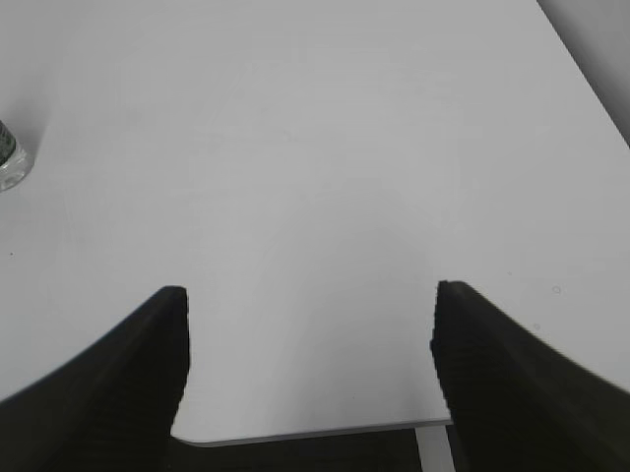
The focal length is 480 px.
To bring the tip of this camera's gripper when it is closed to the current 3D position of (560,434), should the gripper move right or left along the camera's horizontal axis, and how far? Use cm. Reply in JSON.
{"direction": "right", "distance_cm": 3.3}

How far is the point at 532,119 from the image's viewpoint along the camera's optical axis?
18.80 inches

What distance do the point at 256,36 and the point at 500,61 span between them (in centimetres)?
27.7

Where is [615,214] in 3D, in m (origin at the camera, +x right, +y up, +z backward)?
(0.251, 0.003, -0.410)

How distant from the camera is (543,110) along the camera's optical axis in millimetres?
484

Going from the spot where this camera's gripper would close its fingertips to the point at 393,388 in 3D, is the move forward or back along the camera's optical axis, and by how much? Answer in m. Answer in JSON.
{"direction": "forward", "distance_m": 0.211}

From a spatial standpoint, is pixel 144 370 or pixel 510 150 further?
pixel 510 150

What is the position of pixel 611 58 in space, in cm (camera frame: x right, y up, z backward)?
(31.1, 16.9, -51.3)

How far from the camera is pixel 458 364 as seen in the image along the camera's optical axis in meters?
0.104

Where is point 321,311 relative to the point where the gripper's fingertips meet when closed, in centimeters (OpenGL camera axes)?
(0.4, -4.5, -24.5)

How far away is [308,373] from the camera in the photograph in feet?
1.115

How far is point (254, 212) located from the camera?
421 mm

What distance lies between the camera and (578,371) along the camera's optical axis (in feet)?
0.261

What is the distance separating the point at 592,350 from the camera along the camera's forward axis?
0.344 m

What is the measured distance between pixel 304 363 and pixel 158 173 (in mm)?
226

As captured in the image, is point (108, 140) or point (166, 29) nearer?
point (108, 140)

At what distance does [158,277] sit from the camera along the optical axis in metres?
0.387

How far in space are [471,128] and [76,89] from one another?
16.27 inches

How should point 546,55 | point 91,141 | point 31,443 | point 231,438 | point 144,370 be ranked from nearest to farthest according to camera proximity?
point 31,443 < point 144,370 < point 231,438 < point 91,141 < point 546,55

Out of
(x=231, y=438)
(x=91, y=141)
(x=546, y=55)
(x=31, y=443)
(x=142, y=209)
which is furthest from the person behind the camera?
(x=546, y=55)

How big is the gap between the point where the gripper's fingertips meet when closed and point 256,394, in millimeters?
236

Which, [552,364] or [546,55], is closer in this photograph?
[552,364]

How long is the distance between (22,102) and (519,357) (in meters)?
0.568

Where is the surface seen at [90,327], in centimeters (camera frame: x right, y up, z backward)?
(-17.0, -8.2, -36.4)

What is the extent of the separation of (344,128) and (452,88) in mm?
126

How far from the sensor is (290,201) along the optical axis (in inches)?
16.84

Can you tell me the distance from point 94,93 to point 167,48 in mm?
100
